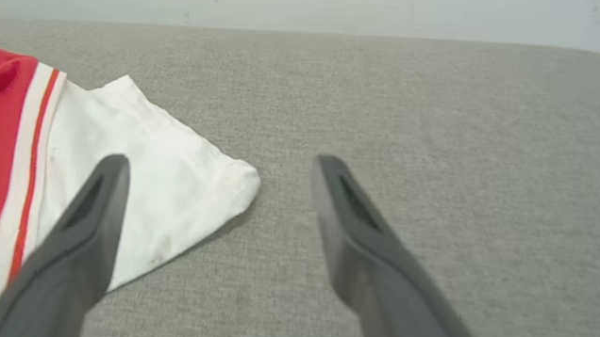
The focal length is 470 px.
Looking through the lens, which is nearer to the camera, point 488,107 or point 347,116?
point 347,116

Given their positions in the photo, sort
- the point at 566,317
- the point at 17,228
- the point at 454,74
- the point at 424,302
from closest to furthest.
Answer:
the point at 424,302
the point at 17,228
the point at 566,317
the point at 454,74

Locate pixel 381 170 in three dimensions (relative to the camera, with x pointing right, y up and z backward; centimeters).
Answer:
(4.2, -0.1, -25.7)

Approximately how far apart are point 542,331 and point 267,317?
0.355 ft

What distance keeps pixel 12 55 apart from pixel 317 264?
204 millimetres

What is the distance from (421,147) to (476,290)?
0.306 ft

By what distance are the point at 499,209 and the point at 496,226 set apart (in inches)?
0.51

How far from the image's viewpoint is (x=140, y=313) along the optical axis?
0.576 feet

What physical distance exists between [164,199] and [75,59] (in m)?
0.18

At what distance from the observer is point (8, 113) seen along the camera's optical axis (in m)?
0.22

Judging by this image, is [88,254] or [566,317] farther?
[566,317]

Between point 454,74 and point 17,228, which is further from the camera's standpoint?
point 454,74

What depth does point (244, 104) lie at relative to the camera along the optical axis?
291mm

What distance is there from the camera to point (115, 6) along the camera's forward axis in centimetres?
55.5

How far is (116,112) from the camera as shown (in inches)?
10.01

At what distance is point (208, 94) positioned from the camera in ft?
0.97

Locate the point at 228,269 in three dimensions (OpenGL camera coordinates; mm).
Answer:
(-30, -43, -196)

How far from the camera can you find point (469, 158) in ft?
0.91

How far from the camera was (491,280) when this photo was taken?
0.21 m

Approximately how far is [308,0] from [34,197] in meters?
0.44

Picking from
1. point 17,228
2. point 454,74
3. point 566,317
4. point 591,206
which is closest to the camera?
point 17,228

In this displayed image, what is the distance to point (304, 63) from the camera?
35.2cm

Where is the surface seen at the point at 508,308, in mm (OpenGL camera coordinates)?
(83, -56, -205)
